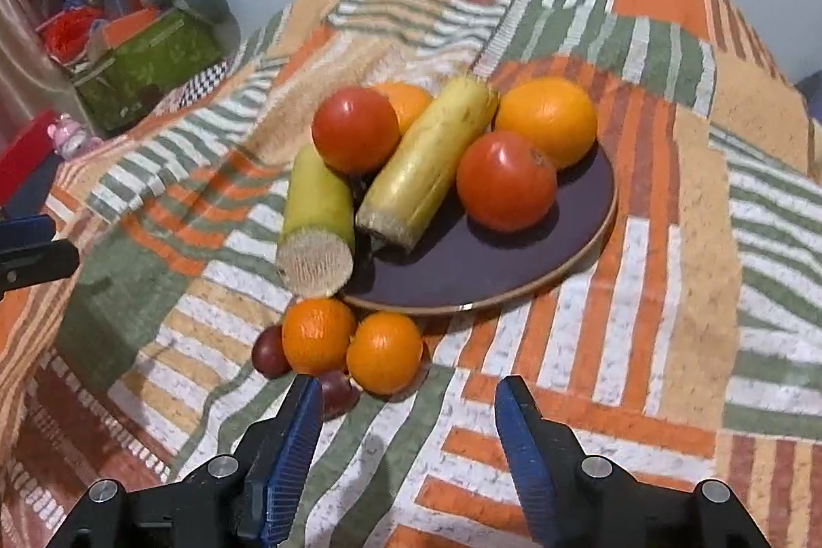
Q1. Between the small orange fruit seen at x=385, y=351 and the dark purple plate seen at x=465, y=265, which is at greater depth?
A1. dark purple plate

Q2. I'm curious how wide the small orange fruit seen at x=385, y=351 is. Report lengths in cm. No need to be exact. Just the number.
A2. 3

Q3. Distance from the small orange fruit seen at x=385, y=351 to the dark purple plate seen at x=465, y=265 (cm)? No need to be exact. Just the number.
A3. 7

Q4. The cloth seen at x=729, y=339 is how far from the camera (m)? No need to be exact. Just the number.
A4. 0.14

